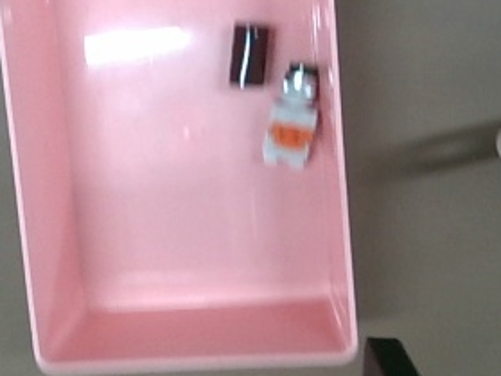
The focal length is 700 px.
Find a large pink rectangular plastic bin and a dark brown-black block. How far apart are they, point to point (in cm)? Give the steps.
Large pink rectangular plastic bin: pixel (26, 161), depth ≈ 53.9 cm
Dark brown-black block: pixel (248, 54), depth ≈ 56.9 cm
Offset across the image ≈ 19.4 cm
Depth offset = 56.9 - 53.9 = 3.0 cm
Straight-line distance = sqrt(offset across the image^2 + depth offset^2) = sqrt(19.4^2 + 3.0^2) = 19.6 cm
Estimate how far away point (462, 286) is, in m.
0.59
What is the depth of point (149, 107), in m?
0.60
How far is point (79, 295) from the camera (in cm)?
60.6
